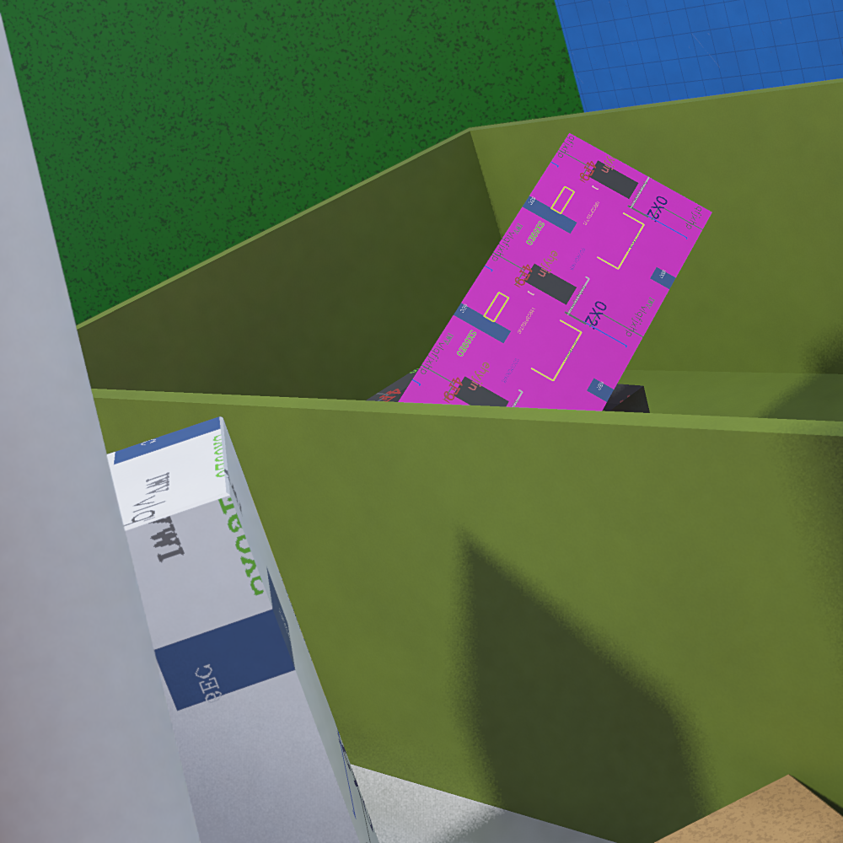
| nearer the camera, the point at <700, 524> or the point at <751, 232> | point at <700, 524> |
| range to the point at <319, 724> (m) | 0.46 |
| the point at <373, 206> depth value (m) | 0.95 |
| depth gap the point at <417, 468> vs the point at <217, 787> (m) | 0.09 |
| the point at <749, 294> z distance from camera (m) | 0.91 |
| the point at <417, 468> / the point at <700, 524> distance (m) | 0.12 |
